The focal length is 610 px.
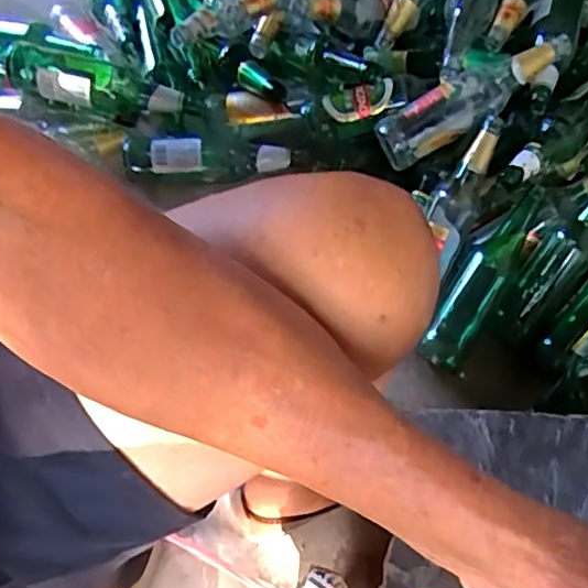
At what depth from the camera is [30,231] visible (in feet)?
0.769

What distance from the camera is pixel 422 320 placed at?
0.297 m

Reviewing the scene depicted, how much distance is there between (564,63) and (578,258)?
26.4 cm

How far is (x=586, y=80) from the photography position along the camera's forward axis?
0.868 metres

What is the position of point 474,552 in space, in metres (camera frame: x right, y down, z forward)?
(0.071, 0.102, 0.227)

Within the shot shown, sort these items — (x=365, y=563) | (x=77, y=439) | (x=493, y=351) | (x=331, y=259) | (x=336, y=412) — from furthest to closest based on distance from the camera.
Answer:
(x=493, y=351)
(x=365, y=563)
(x=77, y=439)
(x=331, y=259)
(x=336, y=412)

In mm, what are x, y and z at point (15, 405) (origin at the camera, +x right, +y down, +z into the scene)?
(-138, 57, 314)

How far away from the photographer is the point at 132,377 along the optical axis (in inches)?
9.35

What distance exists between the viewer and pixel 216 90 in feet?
3.313

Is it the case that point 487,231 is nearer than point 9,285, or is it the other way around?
point 9,285

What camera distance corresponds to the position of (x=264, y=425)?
9.35 inches

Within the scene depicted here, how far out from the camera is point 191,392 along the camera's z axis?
0.236m

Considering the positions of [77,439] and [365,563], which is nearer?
[77,439]

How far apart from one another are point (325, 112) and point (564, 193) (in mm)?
356

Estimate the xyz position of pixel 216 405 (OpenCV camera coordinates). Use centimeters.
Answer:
(-3.0, 4.4, 23.7)

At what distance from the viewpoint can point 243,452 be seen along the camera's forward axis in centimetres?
24.4

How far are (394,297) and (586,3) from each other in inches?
37.55

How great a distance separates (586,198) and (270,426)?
0.742 metres

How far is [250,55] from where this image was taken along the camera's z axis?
37.67 inches

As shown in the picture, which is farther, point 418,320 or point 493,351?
point 493,351

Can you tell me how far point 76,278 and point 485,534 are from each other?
0.600 feet

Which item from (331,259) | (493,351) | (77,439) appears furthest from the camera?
(493,351)

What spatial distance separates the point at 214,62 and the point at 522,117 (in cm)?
47.7
